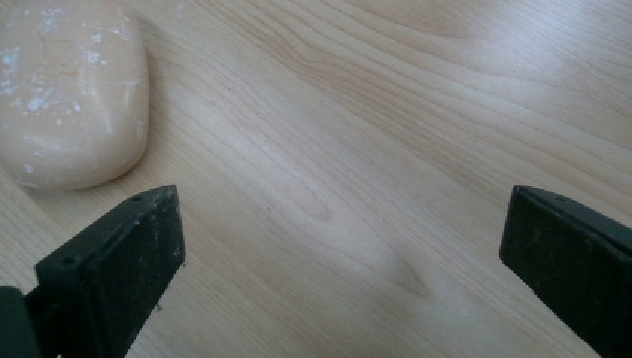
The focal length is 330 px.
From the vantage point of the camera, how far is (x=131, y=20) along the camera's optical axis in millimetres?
139

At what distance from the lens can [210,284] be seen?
0.12 meters

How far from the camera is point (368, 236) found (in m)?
0.13

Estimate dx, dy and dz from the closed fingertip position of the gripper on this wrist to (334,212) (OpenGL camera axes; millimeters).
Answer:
(-1, -7, -21)

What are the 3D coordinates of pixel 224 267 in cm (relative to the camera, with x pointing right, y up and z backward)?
(-3.4, -3.4, -12.3)

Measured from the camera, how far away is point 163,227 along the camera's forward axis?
0.262 ft

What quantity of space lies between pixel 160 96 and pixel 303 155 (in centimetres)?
7.2

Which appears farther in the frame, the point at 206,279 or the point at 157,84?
the point at 157,84

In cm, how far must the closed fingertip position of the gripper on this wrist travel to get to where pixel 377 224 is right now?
2.9

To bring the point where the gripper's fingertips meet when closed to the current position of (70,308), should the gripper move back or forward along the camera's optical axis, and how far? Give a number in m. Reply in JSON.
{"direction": "back", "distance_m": 0.057}

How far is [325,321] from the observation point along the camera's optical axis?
11.8 cm

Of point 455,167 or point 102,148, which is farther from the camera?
point 455,167

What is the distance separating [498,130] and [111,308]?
16.2cm

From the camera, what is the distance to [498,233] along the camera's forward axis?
0.441 ft

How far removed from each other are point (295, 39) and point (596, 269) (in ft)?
0.49

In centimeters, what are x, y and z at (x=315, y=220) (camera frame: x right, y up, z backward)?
(0.0, -1.7, -13.1)

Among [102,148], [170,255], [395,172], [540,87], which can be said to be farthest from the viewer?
[540,87]

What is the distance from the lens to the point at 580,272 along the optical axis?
0.07 meters

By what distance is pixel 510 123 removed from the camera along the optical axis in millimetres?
155

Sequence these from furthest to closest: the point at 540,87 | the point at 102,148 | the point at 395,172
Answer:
the point at 540,87 > the point at 395,172 > the point at 102,148

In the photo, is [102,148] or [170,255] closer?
[170,255]

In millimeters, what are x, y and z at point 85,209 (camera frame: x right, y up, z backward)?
(-91, -12, -127)

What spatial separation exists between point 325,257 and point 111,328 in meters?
0.08

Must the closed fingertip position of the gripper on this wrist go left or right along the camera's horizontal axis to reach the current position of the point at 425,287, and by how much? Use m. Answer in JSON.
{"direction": "right", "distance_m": 0.034}

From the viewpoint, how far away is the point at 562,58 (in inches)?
6.76

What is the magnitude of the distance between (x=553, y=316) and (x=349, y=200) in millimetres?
90
